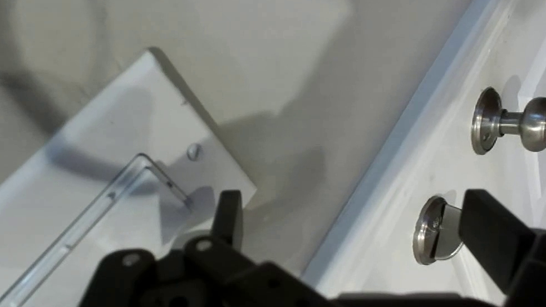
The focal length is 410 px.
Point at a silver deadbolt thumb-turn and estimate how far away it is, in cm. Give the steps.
Position in the image: (437, 244)
Edges: (435, 196), (438, 260)
Span in the image = √((438 − 435)² + (260 − 196)²) = 64 px
True span ≈ 5.6 cm
Depth = focal length × true span / span in the image = 410 × 5.6 / 64 = 35.9 cm
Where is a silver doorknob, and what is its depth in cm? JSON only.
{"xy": [534, 124], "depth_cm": 37.6}
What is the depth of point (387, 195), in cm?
26.3
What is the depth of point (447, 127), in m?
0.325
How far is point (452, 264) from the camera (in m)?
0.419
